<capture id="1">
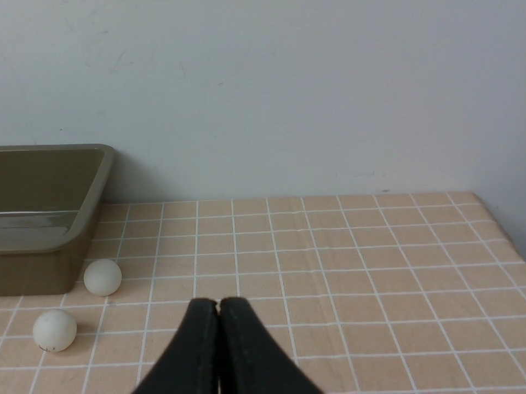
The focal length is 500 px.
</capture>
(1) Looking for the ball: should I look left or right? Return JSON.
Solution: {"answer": "left"}
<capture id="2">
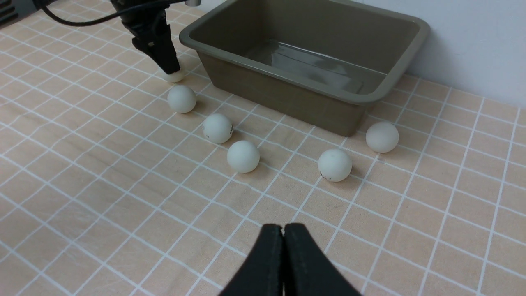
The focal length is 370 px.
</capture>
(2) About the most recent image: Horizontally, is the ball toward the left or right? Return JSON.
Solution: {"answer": "right"}
